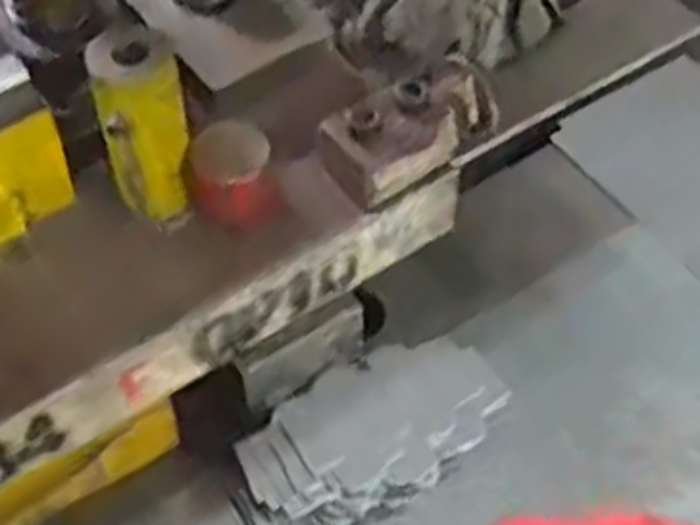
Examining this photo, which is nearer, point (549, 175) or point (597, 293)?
point (597, 293)

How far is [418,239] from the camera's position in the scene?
2.005 feet

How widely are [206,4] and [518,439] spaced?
0.31m

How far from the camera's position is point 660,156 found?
2.483 ft

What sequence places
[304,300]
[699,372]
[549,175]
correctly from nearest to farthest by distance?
[304,300], [699,372], [549,175]

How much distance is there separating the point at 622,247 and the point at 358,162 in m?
0.25

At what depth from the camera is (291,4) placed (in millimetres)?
632

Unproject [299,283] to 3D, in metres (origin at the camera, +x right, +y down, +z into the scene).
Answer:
(-0.026, 0.011, 0.572)

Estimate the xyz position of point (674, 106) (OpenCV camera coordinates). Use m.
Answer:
(0.223, -0.107, 0.772)

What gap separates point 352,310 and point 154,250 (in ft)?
0.38

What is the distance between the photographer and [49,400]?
0.52 meters

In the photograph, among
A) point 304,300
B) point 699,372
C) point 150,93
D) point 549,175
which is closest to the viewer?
point 150,93

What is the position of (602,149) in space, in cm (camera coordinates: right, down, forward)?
(17.3, -7.8, 76.5)

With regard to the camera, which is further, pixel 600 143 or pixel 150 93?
pixel 600 143

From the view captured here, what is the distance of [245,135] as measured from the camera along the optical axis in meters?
0.53

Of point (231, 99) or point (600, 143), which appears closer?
point (231, 99)

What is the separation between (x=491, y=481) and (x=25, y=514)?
0.26 meters

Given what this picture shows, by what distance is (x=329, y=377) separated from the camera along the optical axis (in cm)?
62.2

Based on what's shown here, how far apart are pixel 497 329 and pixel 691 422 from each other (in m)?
0.12

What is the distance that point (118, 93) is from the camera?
499 mm

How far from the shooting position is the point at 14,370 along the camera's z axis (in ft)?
1.73

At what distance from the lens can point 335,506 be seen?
0.58 metres

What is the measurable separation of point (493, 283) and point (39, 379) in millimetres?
315
